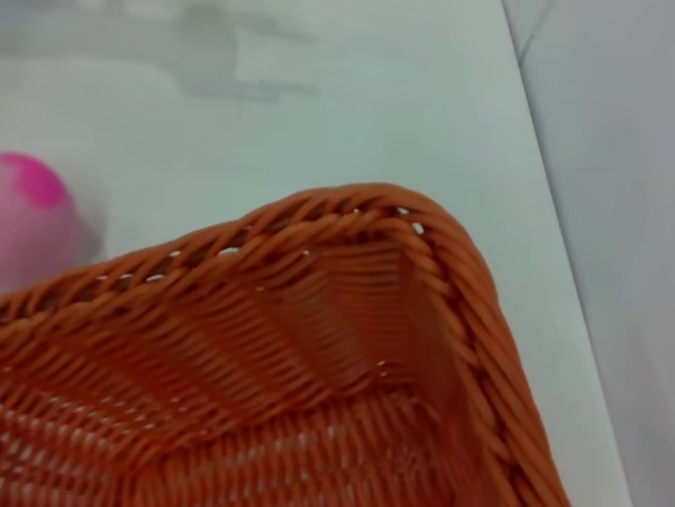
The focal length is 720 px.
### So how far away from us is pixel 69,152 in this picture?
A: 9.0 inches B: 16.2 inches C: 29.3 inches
B

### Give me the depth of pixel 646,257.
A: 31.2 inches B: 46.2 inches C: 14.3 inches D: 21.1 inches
C

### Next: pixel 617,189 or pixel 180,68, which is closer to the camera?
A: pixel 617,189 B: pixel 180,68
A

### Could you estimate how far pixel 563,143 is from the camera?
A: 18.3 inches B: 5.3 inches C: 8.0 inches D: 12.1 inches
A

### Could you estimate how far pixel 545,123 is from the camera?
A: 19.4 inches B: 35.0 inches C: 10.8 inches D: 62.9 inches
A

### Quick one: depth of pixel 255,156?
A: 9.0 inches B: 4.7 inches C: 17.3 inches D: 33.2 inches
C

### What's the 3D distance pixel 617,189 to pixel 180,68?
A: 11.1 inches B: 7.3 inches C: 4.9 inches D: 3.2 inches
A

